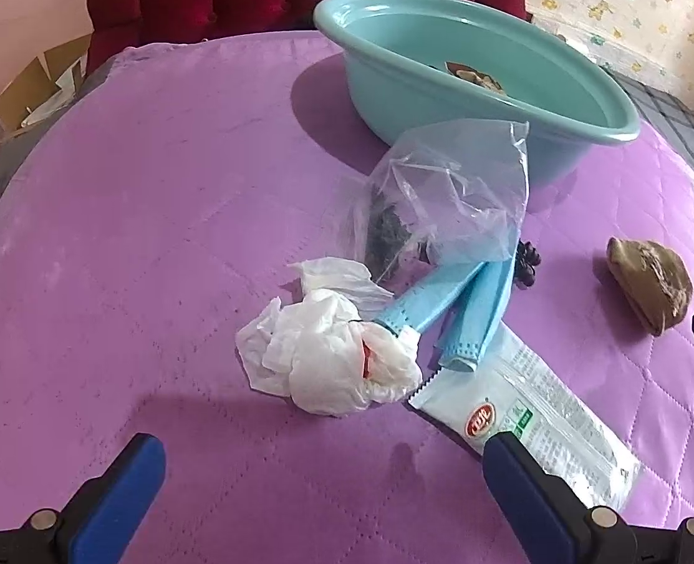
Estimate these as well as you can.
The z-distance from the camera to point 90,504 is 0.061 metres.
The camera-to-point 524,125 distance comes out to 0.159 metres.
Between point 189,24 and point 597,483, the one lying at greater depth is point 189,24.
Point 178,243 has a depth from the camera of 0.215 metres.
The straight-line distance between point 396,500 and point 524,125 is 0.185 metres.
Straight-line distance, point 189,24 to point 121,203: 0.849 metres.
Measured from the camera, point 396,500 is 0.153 metres away.
